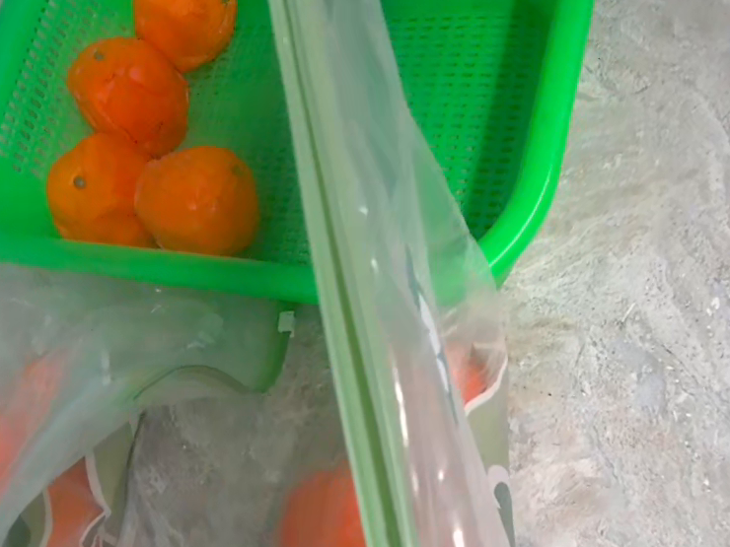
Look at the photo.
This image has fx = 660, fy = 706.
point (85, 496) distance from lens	37.4 centimeters
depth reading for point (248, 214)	42.2 centimeters
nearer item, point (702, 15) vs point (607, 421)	point (607, 421)
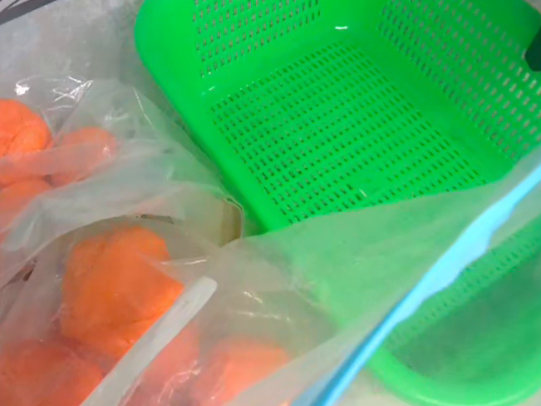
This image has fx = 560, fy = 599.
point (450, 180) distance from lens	49.5 centimeters
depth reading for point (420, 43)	54.3 centimeters
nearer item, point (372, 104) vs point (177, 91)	point (177, 91)
